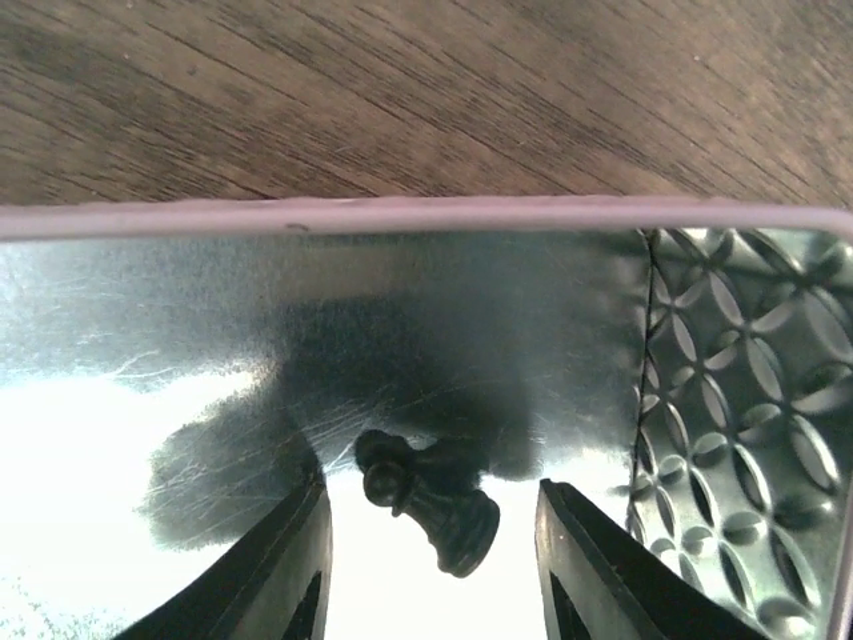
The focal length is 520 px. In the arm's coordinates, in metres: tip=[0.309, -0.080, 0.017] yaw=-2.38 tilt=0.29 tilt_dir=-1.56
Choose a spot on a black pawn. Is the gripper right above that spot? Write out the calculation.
Black pawn: pixel (460, 523)
Going straight down, the gripper lands at: (433, 510)
Gap right in the image ≈ 0.004 m
Gap up in the image ≈ -0.003 m
Image right, in the arm's axes = (cos(yaw), sin(yaw)) = (cos(-2.38), sin(-2.38)) = (-0.724, -0.690)
Image up, in the arm's axes = (-sin(yaw), cos(yaw)) = (0.690, -0.724)
Move = gap right × image right + gap up × image up = 0.004 × (-0.724, -0.690) + (-0.003) × (0.690, -0.724) = (-0.005, -0.001) m
Goal = tip + move = (0.309, -0.080) + (-0.005, -0.001) = (0.304, -0.081) m
Length of the move = √((-0.005)² + (-0.001)²) = 0.005 m
Lined up (within 0.02 m)? 0.005 < 0.02, so yes
